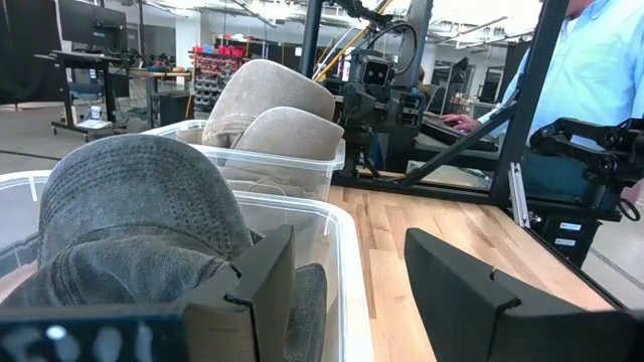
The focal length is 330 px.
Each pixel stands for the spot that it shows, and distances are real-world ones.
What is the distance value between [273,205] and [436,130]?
2.824 feet

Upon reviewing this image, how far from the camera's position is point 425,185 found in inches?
28.50

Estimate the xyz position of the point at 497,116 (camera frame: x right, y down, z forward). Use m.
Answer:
(0.335, -0.131, 0.628)

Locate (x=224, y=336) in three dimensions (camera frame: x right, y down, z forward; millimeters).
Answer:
(-15, 22, 48)

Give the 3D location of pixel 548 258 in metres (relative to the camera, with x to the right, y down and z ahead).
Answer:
(0.337, 0.113, 0.485)

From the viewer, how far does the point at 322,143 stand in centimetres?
39.1

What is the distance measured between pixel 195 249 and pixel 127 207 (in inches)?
2.24

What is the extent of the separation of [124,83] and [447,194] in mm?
4052

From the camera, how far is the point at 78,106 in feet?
11.265

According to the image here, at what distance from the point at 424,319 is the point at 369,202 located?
51.5cm

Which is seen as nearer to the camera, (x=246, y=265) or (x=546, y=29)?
(x=246, y=265)

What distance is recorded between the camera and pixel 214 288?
0.064 m

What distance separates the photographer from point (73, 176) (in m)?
0.210

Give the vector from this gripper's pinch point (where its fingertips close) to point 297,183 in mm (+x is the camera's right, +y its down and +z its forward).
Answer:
(-42, -19, 267)

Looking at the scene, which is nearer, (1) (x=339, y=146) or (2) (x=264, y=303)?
(2) (x=264, y=303)

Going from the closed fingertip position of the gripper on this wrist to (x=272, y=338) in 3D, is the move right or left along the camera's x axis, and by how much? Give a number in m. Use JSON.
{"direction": "left", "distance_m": 0.022}

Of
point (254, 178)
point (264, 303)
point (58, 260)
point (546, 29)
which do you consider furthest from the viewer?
point (546, 29)

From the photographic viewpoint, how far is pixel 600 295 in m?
0.409

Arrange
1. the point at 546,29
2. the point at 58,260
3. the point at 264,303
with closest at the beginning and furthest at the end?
the point at 264,303 < the point at 58,260 < the point at 546,29

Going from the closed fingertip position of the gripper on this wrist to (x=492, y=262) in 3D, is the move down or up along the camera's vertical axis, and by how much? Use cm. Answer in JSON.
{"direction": "down", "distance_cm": 9.2}

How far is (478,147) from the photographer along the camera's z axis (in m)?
0.735

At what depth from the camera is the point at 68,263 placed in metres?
0.160

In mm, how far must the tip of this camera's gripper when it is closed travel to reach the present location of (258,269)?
45

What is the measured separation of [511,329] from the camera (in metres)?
0.057

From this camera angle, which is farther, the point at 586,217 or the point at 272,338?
the point at 586,217

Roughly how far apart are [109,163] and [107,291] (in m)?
0.093

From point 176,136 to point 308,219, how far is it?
272 millimetres
